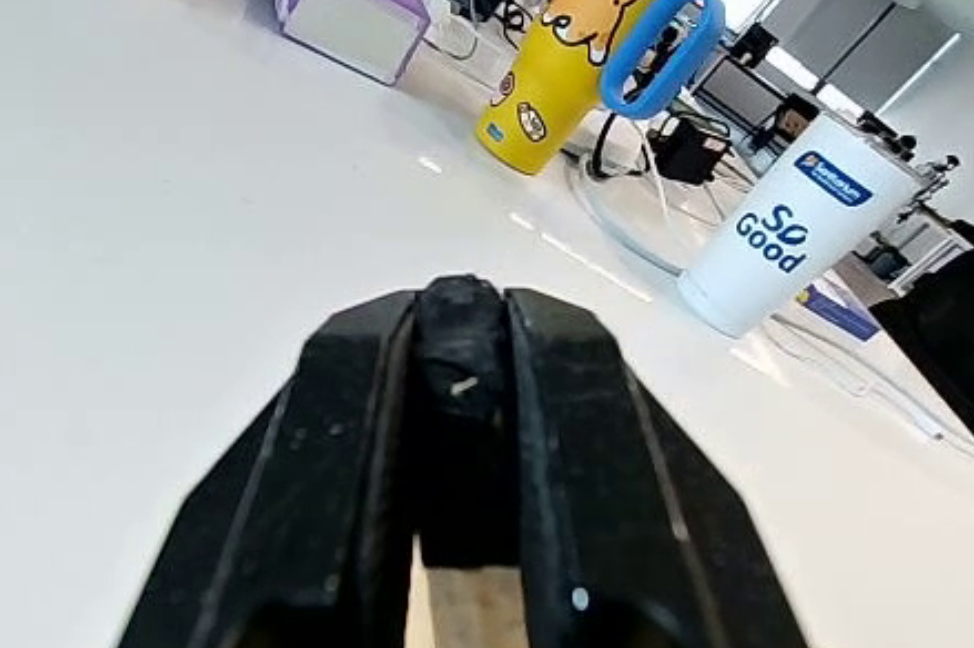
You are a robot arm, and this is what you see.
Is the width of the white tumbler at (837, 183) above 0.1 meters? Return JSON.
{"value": false}
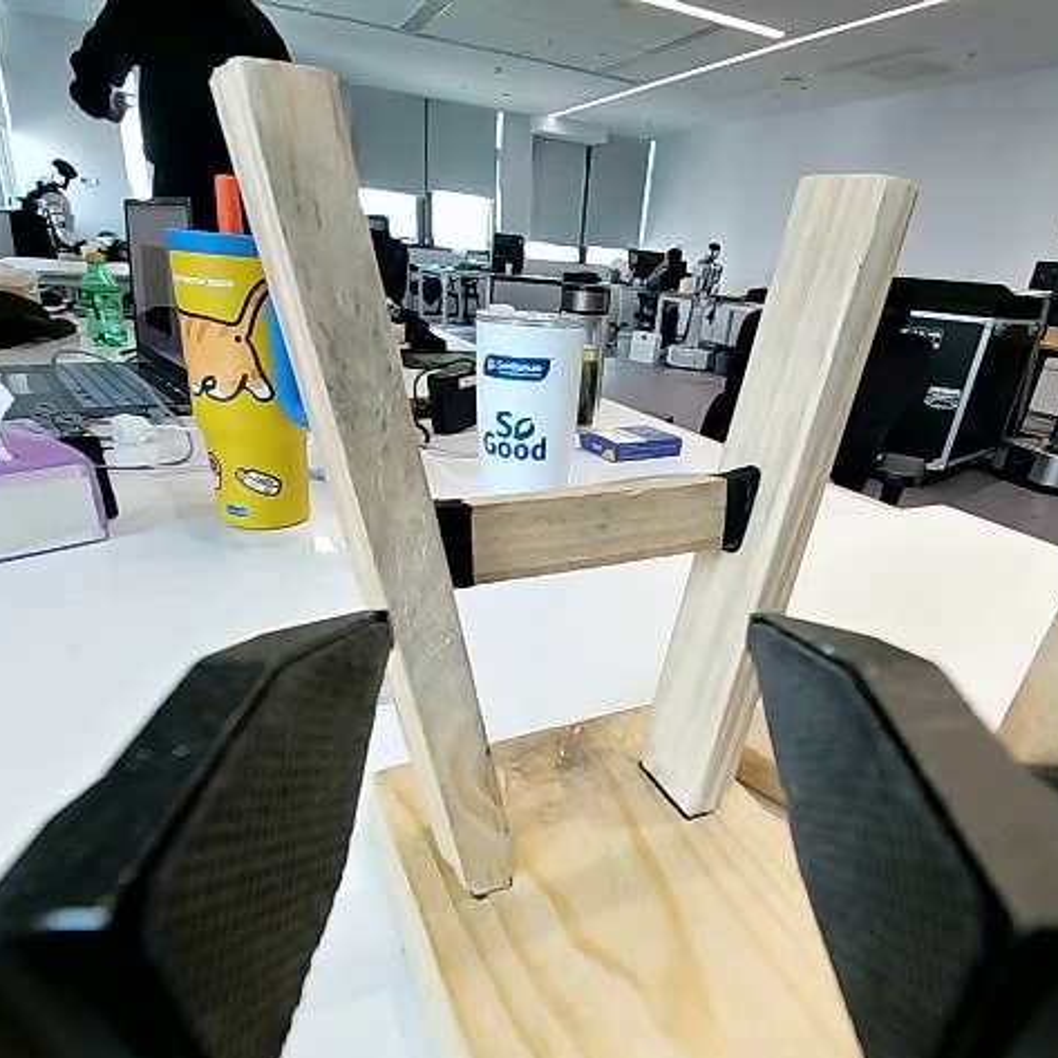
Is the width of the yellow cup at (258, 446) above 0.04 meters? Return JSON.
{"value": true}
